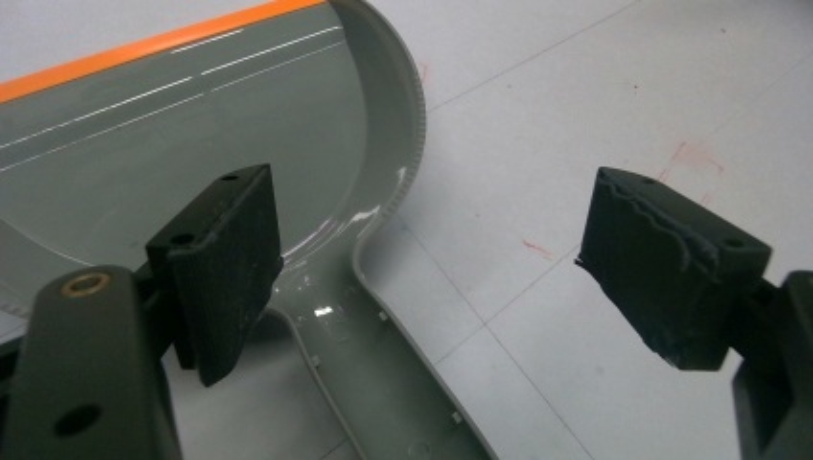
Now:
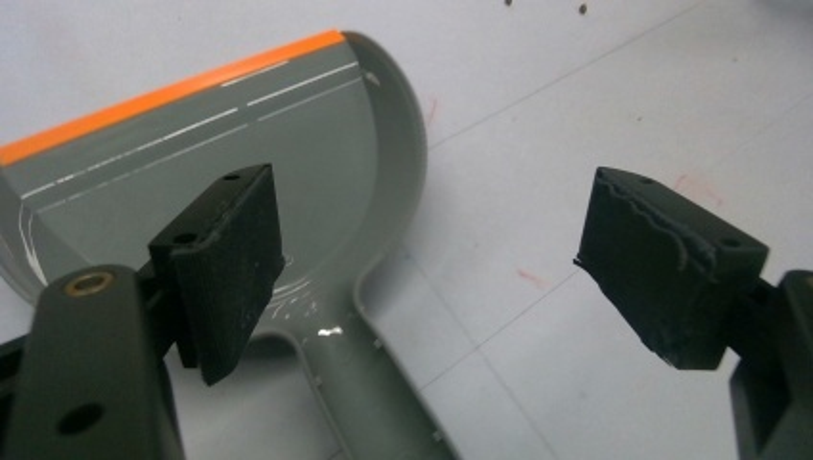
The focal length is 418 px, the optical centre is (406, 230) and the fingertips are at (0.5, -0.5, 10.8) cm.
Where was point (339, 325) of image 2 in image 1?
[336, 302]
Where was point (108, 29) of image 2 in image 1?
out of view
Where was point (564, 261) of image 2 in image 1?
[570, 232]
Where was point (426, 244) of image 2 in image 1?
[424, 214]
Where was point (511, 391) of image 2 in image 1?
[523, 370]
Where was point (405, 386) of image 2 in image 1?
[418, 364]
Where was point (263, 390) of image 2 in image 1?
[258, 373]
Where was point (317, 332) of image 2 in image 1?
[313, 311]
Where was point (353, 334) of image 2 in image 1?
[353, 310]
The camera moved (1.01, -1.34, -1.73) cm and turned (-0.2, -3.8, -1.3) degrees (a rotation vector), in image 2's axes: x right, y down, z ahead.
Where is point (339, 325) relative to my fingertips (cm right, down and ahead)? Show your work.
Same point in image 1: (336, 302)
Lens distortion: small
Without the rotation = (336, 302) rotated by (0.2, 3.8, 1.3) degrees = (363, 299)
Parallax in y = 299 − 325 = -26 px
Pixels from centre = 299 − 230 = 69 px
Depth = (focal length × move down − pixels from centre × move ahead) ÷ parallax = (418 × (-1.34) − 69 × (-1.73)) ÷ (-26) = (-560.12 − (-119.37)) ÷ (-26) = -440.75 ÷ (-26) = 17.0 cm
Right of the camera = (x − centre x) × depth ÷ focal length = (339 − 406) × 17.0 ÷ 418 = -2.7 cm
Down from the camera = (y − centre y) × depth ÷ focal length = (325 − 230) × 17.0 ÷ 418 = 3.9 cm
Offset = (right, down, depth) − fingertips = (-2.7, 3.9, 17.0) − (0.5, -0.5, 10.8) = (-3.2, 4.4, 6.2) cm
If I closed now, would that point be between the fingertips? no
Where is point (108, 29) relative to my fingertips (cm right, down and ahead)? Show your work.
Same point in image 1: out of view, so can't triangulate
Depth by eye ≈ 22.4 cm
Right of the camera ≈ -16.2 cm
Down from the camera ≈ -10.9 cm
Offset = (right, down, depth) − fingertips = (-16.2, -10.9, 22.4) − (0.5, -0.5, 10.8) = (-16.7, -10.4, 11.6) cm
If I closed now, would that point be between the fingertips? no
